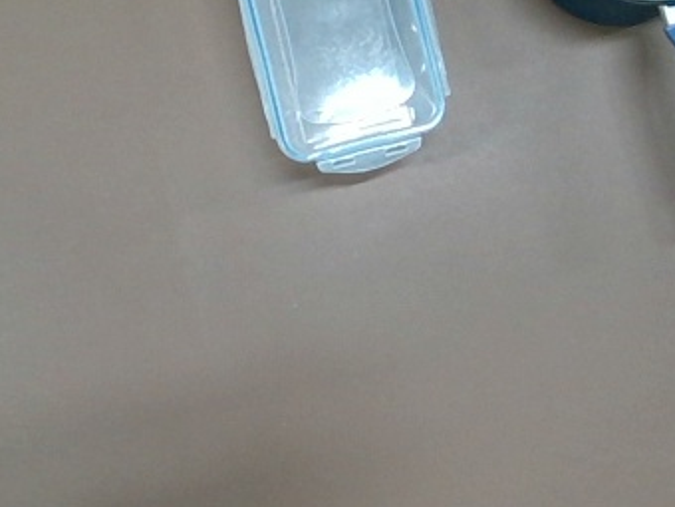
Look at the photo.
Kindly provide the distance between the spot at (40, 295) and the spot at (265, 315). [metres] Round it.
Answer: About 0.19 m
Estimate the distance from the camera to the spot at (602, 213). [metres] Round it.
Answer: About 0.66 m
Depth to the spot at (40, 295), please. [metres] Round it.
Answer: About 0.66 m
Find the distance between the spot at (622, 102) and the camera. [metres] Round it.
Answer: About 0.66 m
